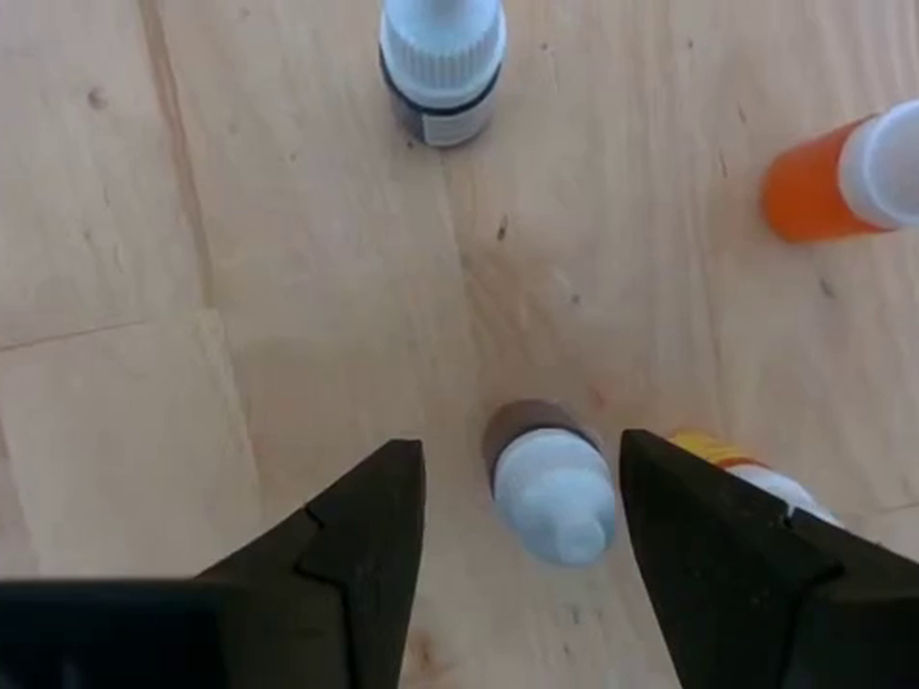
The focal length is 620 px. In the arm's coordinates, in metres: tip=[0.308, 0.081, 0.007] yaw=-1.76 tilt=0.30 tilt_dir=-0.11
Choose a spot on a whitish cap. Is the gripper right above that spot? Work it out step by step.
Whitish cap: pixel (552, 496)
Where the gripper would land: (524, 451)
Error right in the picture ~ 0.003 m
Error up in the picture ~ -0.003 m
Picture right, in the arm's axes = (cos(yaw), sin(yaw)) = (cos(-1.76), sin(-1.76)) = (-0.188, -0.982)
Picture up, in the arm's axes = (-sin(yaw), cos(yaw)) = (0.982, -0.188)
Move = error right * picture right + error up * picture up = 0.003 * (-0.188, -0.982) + (-0.003) * (0.982, -0.188) = (-0.004, -0.002) m
New position = tip + move = (0.308, 0.081) + (-0.004, -0.002) = (0.304, 0.079) m
Length of the move = sqrt((-0.004)**2 + (-0.002)**2) = 0.004 m
Lined up (within 0.02 m)? 0.004 < 0.02, so yes
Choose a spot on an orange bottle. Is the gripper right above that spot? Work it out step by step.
Orange bottle: pixel (893, 169)
Where the gripper would land: (524, 451)
Error right in the picture ~ 0.049 m
Error up in the picture ~ 0.044 m
Picture right, in the arm's axes = (cos(yaw), sin(yaw)) = (cos(-1.76), sin(-1.76)) = (-0.188, -0.982)
Picture up, in the arm's axes = (-sin(yaw), cos(yaw)) = (0.982, -0.188)
Move = error right * picture right + error up * picture up = 0.049 * (-0.188, -0.982) + 0.044 * (0.982, -0.188) = (0.034, -0.056) m
New position = tip + move = (0.308, 0.081) + (0.034, -0.056) = (0.342, 0.025) m
Length of the move = sqrt(0.034**2 + (-0.056)**2) = 0.066 m
Lined up (within 0.02 m)? 0.066 >= 0.02, so no
